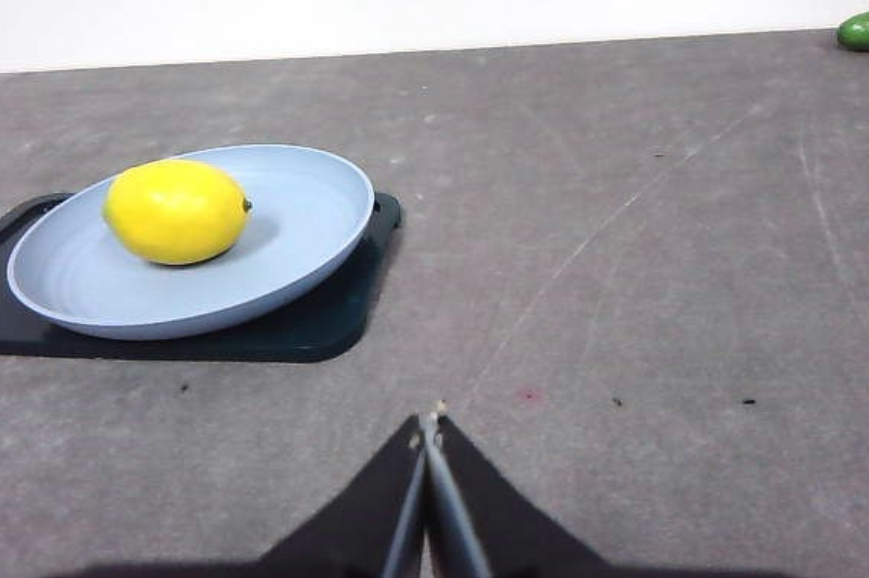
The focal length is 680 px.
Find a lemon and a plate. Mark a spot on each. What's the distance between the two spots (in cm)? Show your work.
Lemon: at (174, 210), depth ~ 36.0 cm
Plate: at (72, 273), depth ~ 38.8 cm
Gap across the image ~ 7.4 cm
Depth gap = 38.8 - 36.0 = 2.8 cm
Straight-line distance = sqrt(gap across the image**2 + depth gap**2) = sqrt(7.4**2 + 2.8**2) = 7.9 cm
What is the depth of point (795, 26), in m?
0.693
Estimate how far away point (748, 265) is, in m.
0.364
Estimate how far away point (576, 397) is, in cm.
29.6
